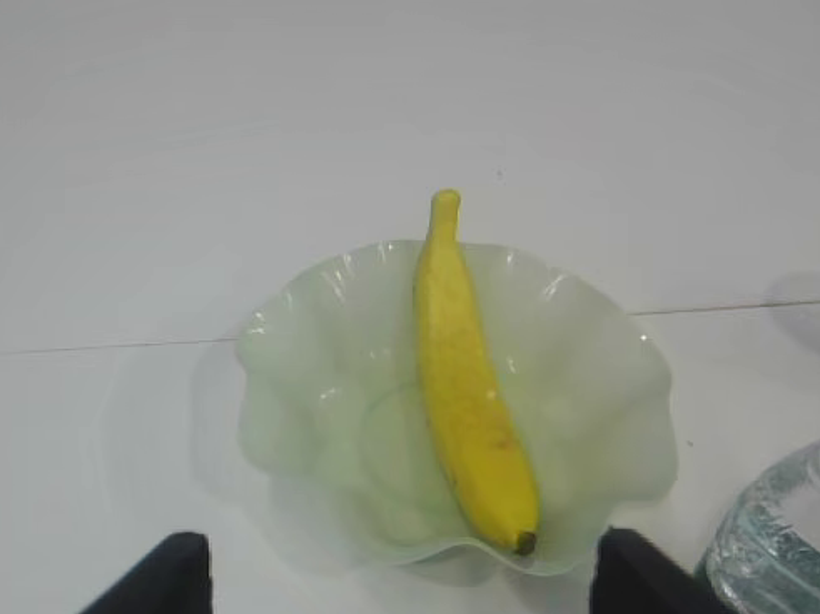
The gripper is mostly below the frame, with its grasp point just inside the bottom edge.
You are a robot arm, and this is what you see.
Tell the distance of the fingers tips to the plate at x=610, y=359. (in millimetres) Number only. 337
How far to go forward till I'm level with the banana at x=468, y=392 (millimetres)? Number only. 290
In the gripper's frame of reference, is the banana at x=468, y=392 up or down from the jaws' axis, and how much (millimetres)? 89 down
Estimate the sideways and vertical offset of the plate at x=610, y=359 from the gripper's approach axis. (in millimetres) 114 right; 77 down
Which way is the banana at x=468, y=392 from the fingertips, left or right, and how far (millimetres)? 38 right
